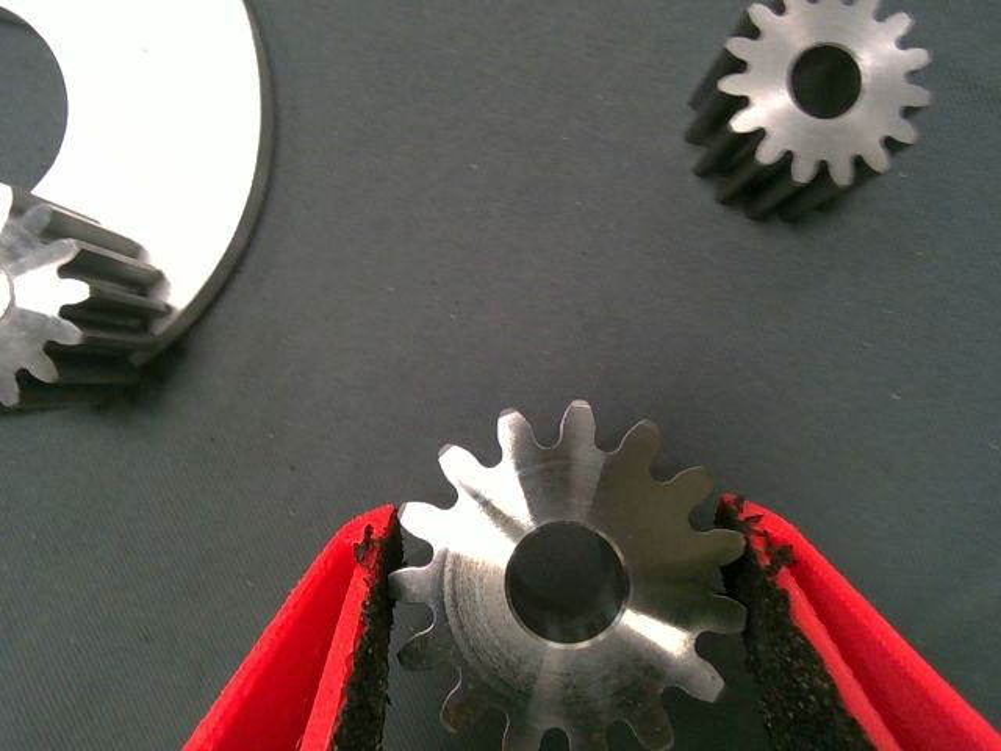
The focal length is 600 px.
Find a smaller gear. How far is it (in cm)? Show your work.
Position in the image: (807, 97)
Edge pixels: (696, 109), (914, 109)
Size in pixels = 914 - 696 = 218 px
Actual size ≈ 4.3 cm
Depth = focal length * actual size / size in pixels = 600 * 4.3 / 218 = 11.8 cm
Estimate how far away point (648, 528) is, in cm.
8.0
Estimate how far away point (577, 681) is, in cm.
7.6
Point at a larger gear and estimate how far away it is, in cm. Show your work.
Position in the image: (560, 665)
Edge pixels: (391, 576), (717, 576)
Size in pixels = 717 - 391 = 326 px
Actual size ≈ 4.3 cm
Depth = focal length * actual size / size in pixels = 600 * 4.3 / 326 = 7.9 cm
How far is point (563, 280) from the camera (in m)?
0.142
